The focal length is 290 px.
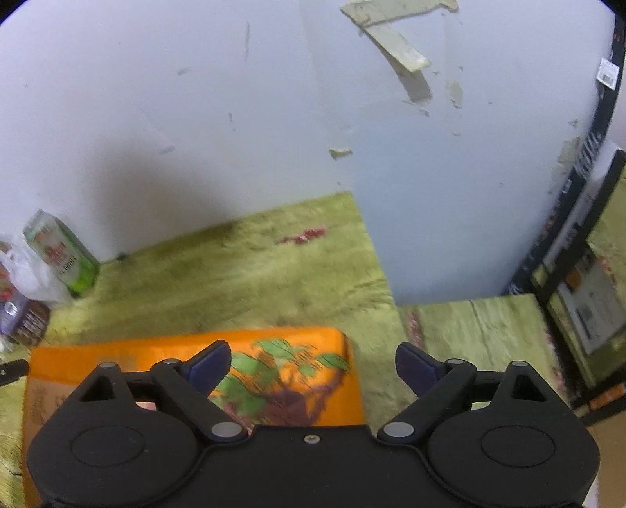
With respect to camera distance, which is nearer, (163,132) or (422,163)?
(163,132)

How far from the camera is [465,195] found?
1.469 feet

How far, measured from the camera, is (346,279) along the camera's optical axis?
12.80 inches

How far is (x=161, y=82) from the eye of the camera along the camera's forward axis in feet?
0.82

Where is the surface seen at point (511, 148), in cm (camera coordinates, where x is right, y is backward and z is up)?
(32.8, -37.4, 20.9)

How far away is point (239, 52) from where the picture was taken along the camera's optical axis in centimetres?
24.5

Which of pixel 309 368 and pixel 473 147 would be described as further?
pixel 473 147

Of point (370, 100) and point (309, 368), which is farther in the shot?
point (370, 100)

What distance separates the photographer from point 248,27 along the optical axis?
0.729 ft

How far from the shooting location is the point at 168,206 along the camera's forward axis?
0.39m

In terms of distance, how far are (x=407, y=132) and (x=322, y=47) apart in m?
0.16

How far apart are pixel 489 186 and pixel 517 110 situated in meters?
0.15

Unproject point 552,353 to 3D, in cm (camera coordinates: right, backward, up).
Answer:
(53.8, -48.0, -17.8)

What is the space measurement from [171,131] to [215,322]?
0.797 ft

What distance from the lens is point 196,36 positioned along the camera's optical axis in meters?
0.22

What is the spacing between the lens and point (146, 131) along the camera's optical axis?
293 millimetres

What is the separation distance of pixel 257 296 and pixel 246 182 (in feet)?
0.53
